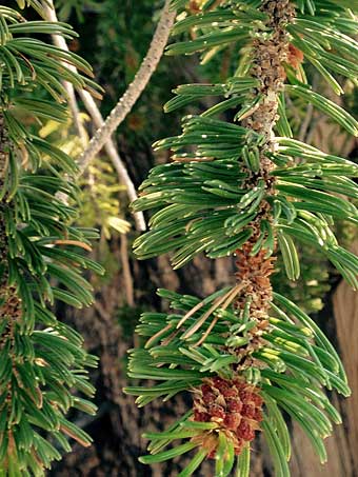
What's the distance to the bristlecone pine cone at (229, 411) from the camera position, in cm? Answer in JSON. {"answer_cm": 48.2}
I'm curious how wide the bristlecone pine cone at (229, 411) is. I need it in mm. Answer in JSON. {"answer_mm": 25}
